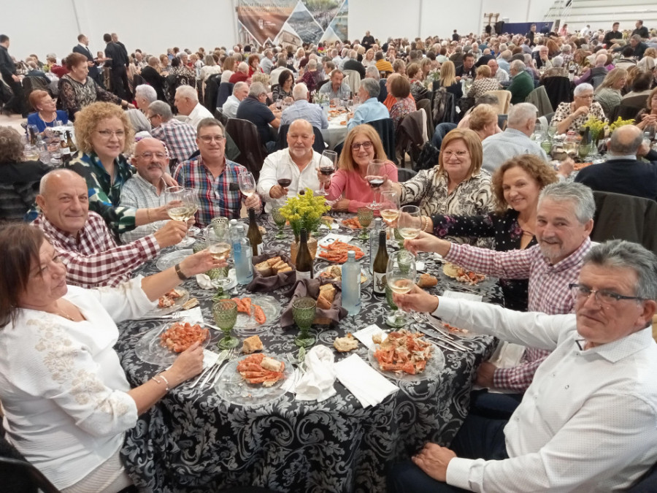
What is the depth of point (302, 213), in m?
2.127
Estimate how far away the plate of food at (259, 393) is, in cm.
149.9
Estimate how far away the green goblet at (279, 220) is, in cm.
260.4
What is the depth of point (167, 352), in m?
1.698
